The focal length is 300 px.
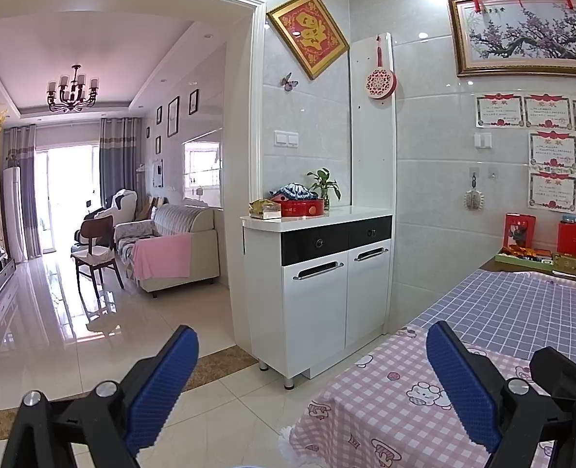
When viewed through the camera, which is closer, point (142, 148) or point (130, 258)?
point (130, 258)

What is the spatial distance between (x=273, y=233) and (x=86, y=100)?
11.742ft

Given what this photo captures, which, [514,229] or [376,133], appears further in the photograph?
[376,133]

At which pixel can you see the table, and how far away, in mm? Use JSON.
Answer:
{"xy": [408, 434], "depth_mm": 318}

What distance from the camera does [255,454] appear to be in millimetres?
973

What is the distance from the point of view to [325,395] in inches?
17.06

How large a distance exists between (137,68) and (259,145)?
3158 millimetres

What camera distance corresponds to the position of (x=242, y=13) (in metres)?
1.402

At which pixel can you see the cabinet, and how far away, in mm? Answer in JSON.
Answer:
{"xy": [316, 293], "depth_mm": 1427}

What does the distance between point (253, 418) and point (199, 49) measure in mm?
3380

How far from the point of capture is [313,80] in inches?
67.13

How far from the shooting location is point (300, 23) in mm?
1559

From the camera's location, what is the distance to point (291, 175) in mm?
1681

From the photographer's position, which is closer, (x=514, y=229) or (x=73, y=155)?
(x=514, y=229)

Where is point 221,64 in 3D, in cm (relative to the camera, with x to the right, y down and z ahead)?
(-73.7, -180.3, 279.5)

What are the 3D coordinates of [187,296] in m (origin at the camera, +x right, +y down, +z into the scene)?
(-0.987, 0.595, 2.770)

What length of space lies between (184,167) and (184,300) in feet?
5.966

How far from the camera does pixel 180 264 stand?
2778 mm

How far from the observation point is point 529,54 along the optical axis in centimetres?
97.5
